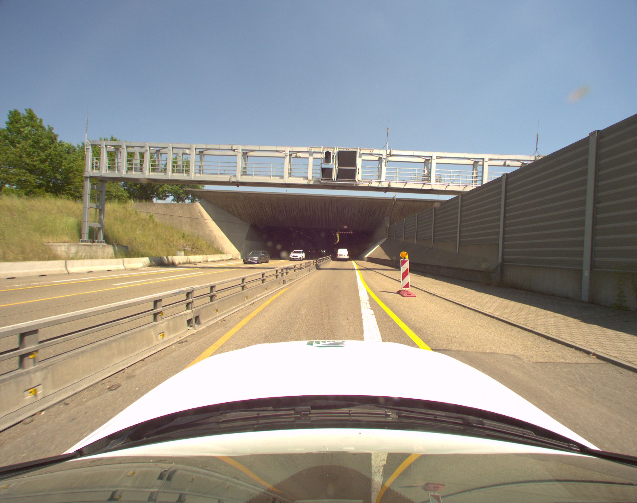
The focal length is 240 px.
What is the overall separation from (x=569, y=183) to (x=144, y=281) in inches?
723

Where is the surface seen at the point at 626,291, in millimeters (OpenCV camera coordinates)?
(8270, 1128, 6501)

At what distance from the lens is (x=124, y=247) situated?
20952mm

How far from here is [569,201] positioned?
8.34m

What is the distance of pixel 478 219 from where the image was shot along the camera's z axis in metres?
13.8

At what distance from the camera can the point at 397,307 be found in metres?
6.61

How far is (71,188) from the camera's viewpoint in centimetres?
2401

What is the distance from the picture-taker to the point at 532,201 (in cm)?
993

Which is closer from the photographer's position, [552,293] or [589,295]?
[589,295]

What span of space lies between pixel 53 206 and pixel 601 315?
112 ft

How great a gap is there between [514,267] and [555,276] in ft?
6.63

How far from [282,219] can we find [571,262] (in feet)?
116

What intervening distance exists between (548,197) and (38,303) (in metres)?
17.3

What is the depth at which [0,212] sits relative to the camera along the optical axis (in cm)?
1676

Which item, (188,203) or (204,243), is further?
(188,203)

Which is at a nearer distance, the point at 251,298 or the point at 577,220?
the point at 251,298

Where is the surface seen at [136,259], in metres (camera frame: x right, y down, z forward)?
(-14.80, 0.76, 18.95)

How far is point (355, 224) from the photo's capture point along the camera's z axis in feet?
129

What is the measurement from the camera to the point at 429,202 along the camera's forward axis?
34569 millimetres

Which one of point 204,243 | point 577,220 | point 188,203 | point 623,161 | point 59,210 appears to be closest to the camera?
point 623,161

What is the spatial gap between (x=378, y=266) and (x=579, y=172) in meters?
18.4

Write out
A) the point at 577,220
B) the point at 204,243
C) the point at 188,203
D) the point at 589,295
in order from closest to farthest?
the point at 589,295 < the point at 577,220 < the point at 204,243 < the point at 188,203

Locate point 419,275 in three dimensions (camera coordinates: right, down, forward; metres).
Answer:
(6.82, 1.76, 16.76)
